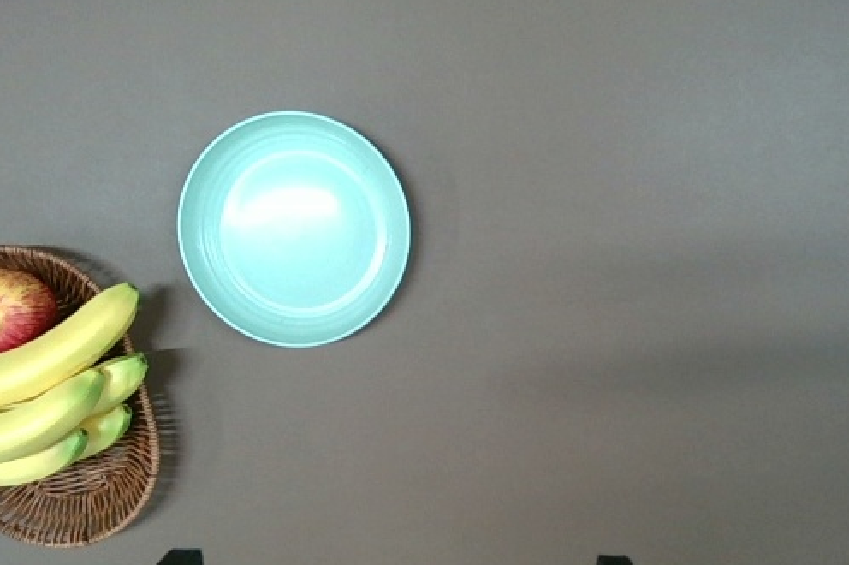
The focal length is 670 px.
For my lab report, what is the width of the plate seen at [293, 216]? ~197 mm
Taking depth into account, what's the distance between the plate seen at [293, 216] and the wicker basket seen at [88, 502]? ~335 mm
